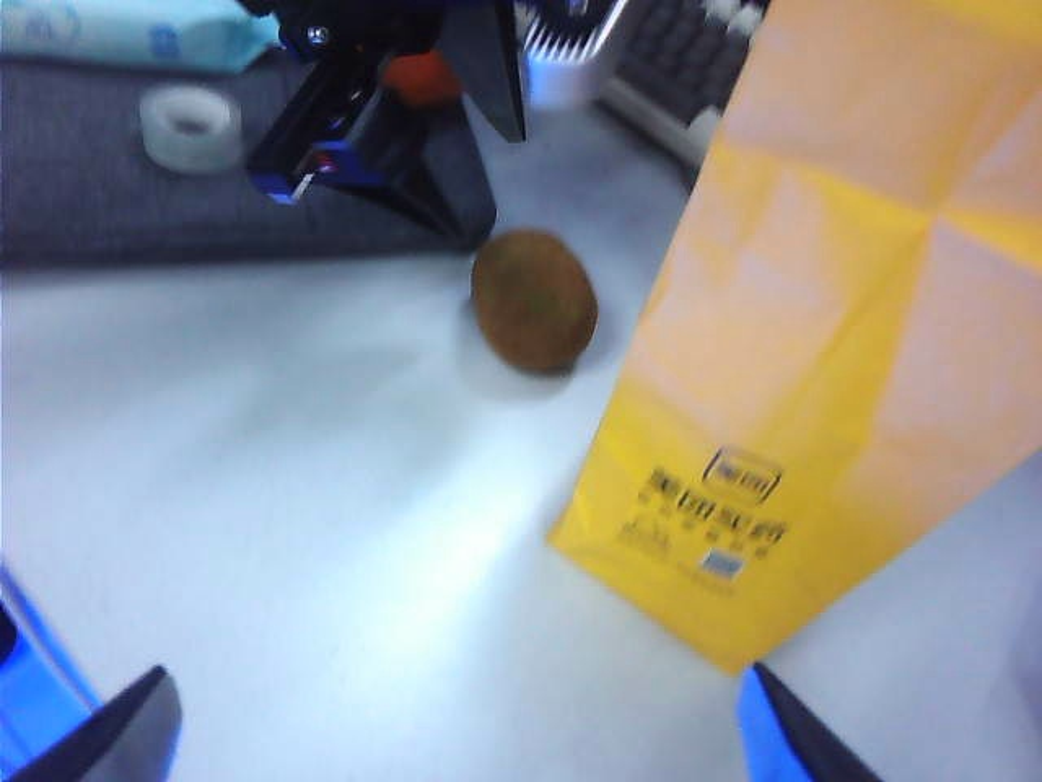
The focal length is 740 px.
Input: Estimate, in the real 3D scene, the distance from the bag at column 845, row 325 to the kiwifruit at column 533, row 300.
Output: Around 0.185 m
Input: gripper aperture needed for the kiwifruit at column 533, row 300?
Output: Around 0.061 m
Input: From the camera, how far is the bag at column 845, row 325?
Output: Around 0.171 m
Input: What's the depth to the kiwifruit at column 533, row 300?
Output: Around 0.340 m
